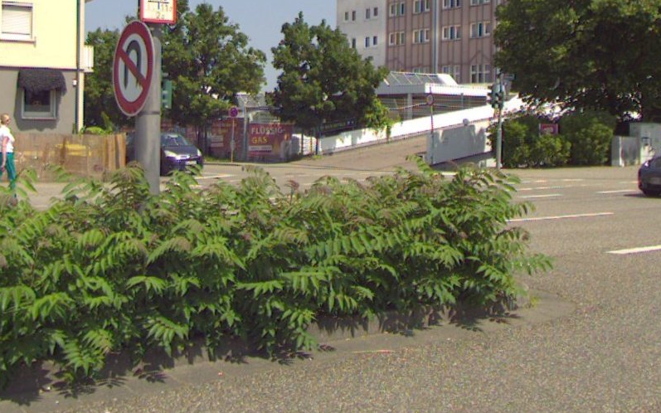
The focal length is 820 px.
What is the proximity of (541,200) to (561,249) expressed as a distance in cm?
724

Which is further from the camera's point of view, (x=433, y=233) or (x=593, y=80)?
(x=593, y=80)

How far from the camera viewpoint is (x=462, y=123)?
40.4 m

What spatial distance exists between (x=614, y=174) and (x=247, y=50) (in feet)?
87.3

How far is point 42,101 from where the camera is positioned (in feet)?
96.8

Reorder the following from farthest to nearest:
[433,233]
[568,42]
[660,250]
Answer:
1. [568,42]
2. [660,250]
3. [433,233]

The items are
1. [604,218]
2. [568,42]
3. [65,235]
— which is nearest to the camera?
[65,235]

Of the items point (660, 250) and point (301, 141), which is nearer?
point (660, 250)

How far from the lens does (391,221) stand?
19.8 ft

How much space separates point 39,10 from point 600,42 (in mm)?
21162

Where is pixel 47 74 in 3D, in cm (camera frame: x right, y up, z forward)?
(-1033, 457, 2855)

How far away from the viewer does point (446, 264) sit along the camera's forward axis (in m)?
6.38

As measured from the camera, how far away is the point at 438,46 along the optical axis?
260 ft

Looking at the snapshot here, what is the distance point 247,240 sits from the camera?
522cm

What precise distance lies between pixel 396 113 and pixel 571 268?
3775 centimetres

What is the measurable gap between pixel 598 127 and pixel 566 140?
3.92 feet

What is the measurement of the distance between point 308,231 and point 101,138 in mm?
21304

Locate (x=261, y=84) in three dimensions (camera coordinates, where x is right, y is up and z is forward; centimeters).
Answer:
(-371, 630, 4379)

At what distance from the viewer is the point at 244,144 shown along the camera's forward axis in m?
45.6

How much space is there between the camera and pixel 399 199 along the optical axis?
19.9 ft

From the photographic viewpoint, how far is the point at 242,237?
534 cm

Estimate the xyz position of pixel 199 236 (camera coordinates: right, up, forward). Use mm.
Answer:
(-796, -179, 4948)

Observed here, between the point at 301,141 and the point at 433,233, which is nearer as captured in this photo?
the point at 433,233
